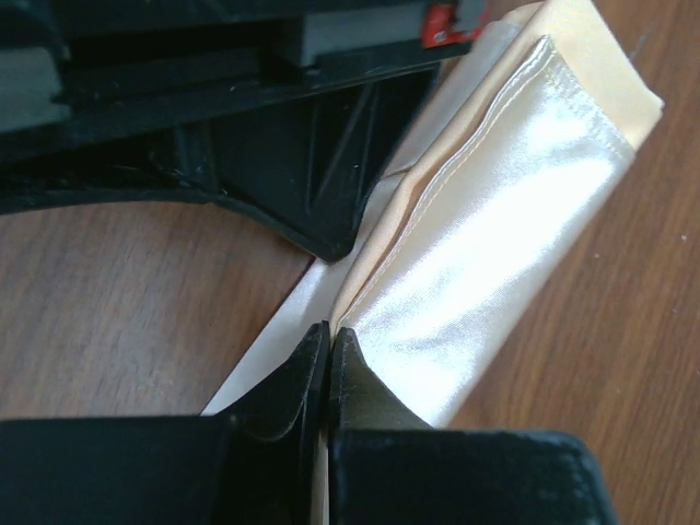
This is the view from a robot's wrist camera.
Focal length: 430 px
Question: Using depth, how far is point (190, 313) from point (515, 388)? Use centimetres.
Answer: 14.0cm

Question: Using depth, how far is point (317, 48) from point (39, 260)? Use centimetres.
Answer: 13.6cm

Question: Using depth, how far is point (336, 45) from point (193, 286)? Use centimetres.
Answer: 11.5cm

